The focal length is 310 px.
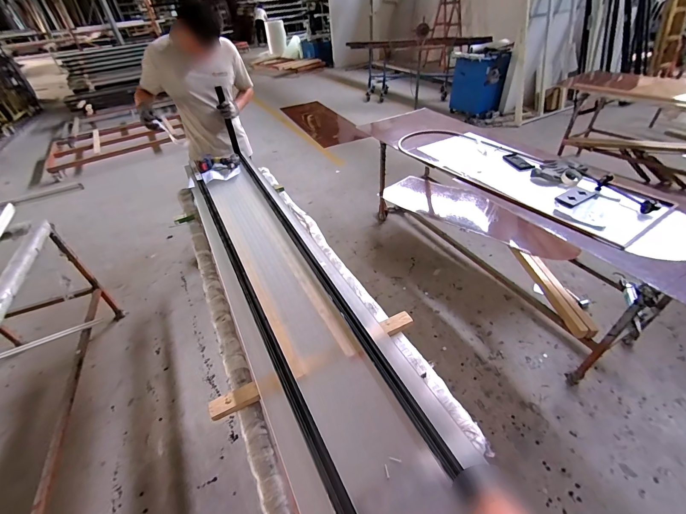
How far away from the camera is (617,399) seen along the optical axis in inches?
60.64

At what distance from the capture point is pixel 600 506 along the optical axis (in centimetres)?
124.1

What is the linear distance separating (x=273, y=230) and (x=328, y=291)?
0.464m

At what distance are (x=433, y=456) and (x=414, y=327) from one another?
1.278 m

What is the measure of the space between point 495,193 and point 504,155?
0.494m

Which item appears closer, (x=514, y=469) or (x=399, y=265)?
(x=514, y=469)

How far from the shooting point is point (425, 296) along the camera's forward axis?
84.64 inches

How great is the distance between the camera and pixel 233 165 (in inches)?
74.96

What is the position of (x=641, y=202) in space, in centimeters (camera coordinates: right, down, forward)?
(136.0, -25.0, 140.8)

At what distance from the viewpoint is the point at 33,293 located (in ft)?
5.367

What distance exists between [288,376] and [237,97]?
1.957 metres

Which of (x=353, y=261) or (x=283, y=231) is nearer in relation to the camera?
(x=283, y=231)

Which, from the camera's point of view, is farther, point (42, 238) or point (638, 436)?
point (42, 238)

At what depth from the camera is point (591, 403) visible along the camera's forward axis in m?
1.544

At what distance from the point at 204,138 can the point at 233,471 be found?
75.69 inches

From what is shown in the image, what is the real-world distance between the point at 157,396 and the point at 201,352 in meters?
0.316

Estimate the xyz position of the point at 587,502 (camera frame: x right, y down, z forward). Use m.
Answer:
(0.990, 0.995, 1.252)

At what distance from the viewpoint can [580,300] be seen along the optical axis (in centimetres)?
201.4

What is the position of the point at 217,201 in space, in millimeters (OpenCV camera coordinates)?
(-648, -285, 1596)

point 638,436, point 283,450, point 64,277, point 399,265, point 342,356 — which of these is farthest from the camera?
point 399,265

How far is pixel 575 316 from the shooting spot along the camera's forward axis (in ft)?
4.905

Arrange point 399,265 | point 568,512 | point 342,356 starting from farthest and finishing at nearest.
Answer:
point 399,265, point 568,512, point 342,356

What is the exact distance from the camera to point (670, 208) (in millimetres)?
1390
